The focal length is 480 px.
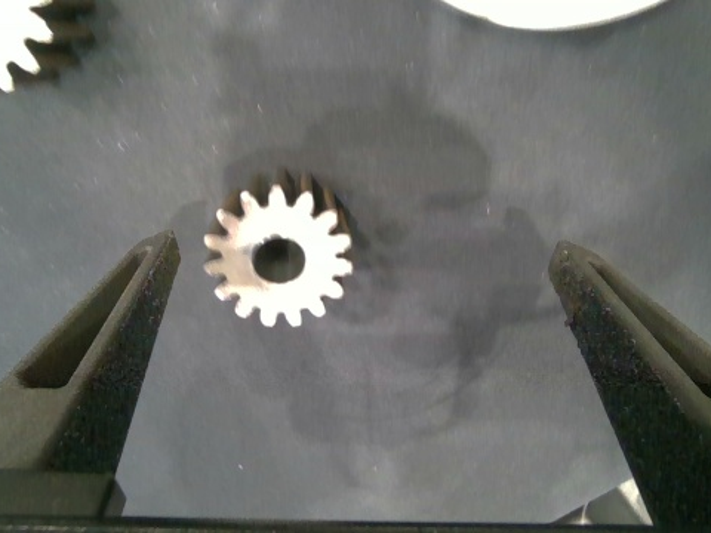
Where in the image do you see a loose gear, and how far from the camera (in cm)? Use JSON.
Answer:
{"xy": [280, 256], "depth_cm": 14.4}

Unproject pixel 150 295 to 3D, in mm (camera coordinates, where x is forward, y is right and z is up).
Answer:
(104, -46, -6)

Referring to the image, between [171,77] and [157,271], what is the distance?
0.06 metres

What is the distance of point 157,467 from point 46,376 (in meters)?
0.14

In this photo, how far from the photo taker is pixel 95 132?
136 mm

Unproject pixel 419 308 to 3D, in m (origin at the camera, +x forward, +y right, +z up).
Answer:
(0.175, 0.023, -0.015)

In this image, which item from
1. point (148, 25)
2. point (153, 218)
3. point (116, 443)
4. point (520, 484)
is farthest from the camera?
point (520, 484)

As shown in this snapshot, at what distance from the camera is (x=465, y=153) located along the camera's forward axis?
15.3 cm

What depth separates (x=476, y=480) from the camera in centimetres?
21.3

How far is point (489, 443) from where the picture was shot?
205 mm

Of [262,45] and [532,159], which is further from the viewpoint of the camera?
[532,159]

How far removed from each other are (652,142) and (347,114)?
9.9 cm

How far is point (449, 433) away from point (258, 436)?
78mm

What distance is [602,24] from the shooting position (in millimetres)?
142

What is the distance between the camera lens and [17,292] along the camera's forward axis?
0.15 metres

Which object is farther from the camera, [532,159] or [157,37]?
[532,159]

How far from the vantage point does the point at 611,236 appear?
0.17 m

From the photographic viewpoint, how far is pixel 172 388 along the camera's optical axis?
17.7 cm
